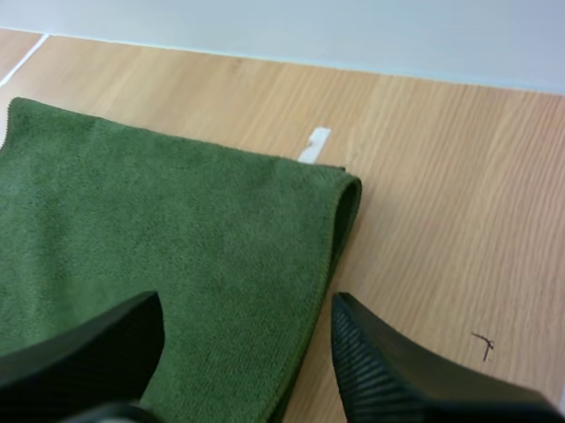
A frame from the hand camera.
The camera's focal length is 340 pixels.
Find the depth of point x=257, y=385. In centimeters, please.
Approximately 16.5 centimeters.
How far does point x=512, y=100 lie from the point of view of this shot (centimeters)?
Depth: 20.4 centimeters.
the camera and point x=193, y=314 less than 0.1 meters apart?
No
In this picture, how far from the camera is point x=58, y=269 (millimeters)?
Point x=58, y=269 sits about 242 millimeters away.
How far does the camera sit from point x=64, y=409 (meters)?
Estimated at 0.069 meters.
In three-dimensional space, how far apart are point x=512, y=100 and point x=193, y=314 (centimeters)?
It comes to 22.6 centimeters.
